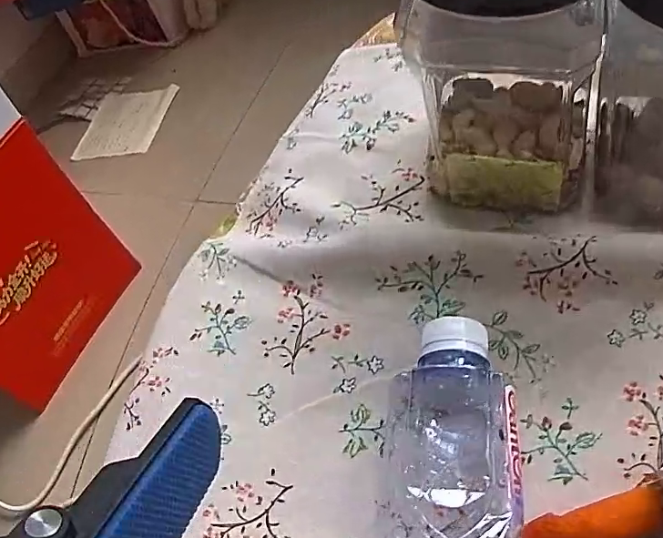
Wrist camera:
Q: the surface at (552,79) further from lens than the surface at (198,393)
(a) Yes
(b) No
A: b
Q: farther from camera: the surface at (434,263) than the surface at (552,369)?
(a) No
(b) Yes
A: b
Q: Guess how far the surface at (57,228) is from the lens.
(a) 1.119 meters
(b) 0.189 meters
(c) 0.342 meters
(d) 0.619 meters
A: d
